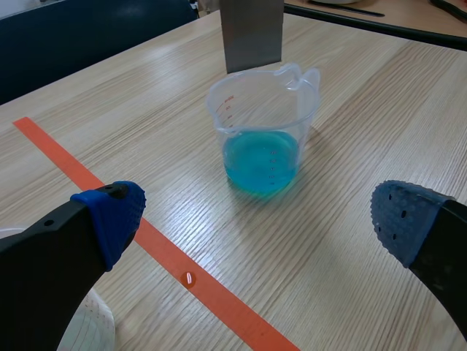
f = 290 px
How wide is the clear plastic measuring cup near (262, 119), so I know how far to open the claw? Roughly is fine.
Somewhere near 8 centimeters.
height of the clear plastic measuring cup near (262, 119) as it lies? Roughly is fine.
Its top is 8 centimeters up.
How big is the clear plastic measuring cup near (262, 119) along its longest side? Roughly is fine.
Maybe 11 centimeters.
